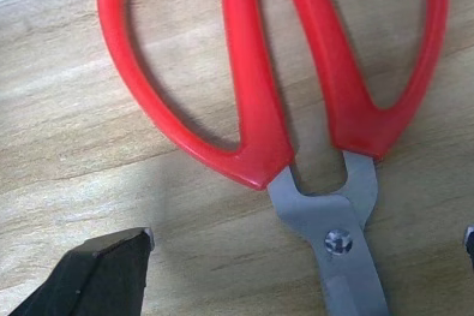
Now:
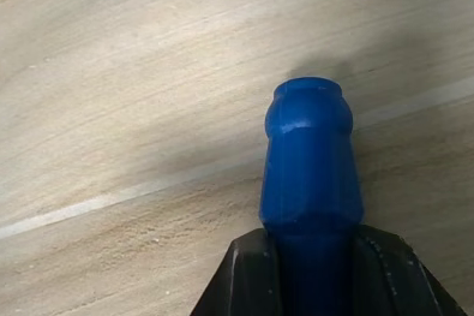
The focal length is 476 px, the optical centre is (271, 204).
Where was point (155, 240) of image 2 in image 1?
out of view
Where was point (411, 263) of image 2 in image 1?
on the gripper
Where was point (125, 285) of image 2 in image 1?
out of view
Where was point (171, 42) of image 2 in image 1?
out of view
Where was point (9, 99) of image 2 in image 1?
out of view
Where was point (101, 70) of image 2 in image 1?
out of view
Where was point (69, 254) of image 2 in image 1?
out of view
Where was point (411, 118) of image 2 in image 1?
out of view
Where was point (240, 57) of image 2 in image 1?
out of view
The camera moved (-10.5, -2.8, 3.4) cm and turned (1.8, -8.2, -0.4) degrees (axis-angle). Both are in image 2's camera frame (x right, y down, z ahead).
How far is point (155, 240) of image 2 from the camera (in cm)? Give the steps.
Match in image 1: out of view, so can't triangulate
Estimated depth ≈ 12.3 cm
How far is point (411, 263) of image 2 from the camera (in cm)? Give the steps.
Match in image 1: it moves with the camera, so can't triangulate
Estimated depth ≈ 7.9 cm
